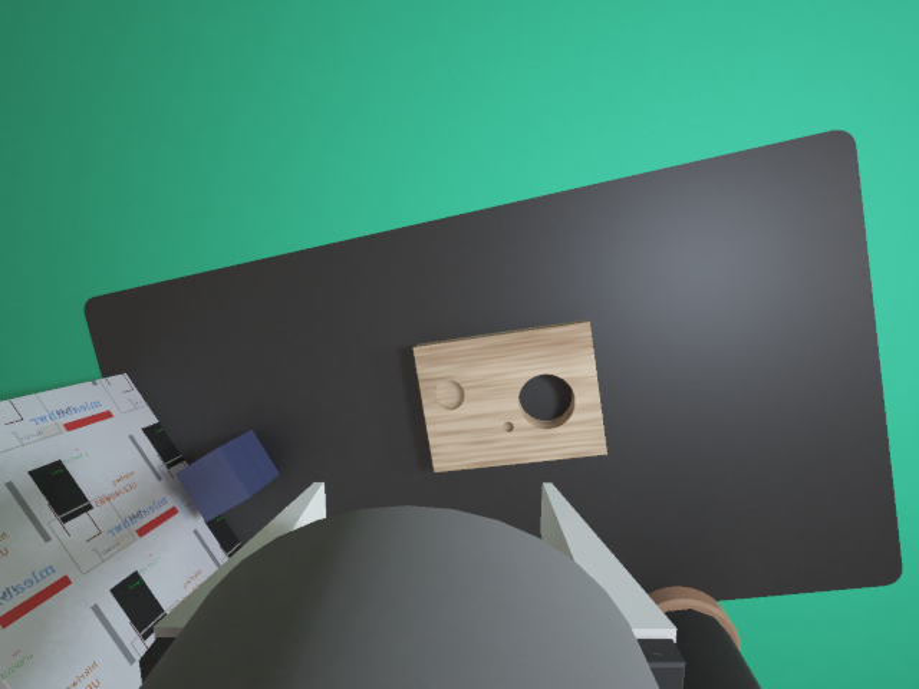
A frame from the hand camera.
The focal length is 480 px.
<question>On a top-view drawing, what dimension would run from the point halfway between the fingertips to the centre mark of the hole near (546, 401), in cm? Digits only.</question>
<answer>5.5</answer>
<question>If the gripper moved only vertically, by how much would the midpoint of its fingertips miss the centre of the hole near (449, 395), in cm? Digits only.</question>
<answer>4.2</answer>
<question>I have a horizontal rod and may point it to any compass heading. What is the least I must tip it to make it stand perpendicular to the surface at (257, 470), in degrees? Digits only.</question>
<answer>0</answer>
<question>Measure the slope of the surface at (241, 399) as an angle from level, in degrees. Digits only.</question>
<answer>0</answer>
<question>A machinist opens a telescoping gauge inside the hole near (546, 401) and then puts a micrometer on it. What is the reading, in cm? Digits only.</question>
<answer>4.7</answer>
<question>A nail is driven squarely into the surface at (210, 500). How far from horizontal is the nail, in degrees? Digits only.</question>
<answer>90</answer>
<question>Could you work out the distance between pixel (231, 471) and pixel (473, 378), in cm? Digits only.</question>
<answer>22.4</answer>
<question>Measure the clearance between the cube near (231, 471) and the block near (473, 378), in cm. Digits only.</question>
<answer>15.8</answer>
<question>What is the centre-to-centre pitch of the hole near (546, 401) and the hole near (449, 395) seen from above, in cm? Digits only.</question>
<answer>8.1</answer>
